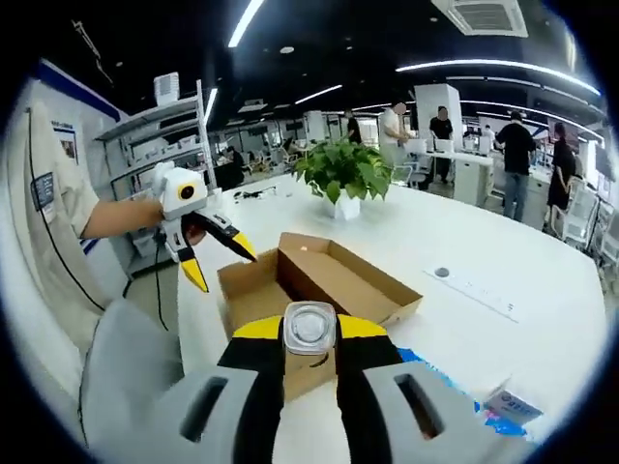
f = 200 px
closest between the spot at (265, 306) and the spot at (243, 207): spot at (265, 306)
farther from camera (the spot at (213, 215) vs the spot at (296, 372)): spot at (213, 215)
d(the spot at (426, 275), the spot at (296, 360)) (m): 0.349
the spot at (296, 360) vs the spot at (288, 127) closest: spot at (296, 360)
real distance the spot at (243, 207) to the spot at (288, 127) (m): 5.565
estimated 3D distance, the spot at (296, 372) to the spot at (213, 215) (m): 0.252
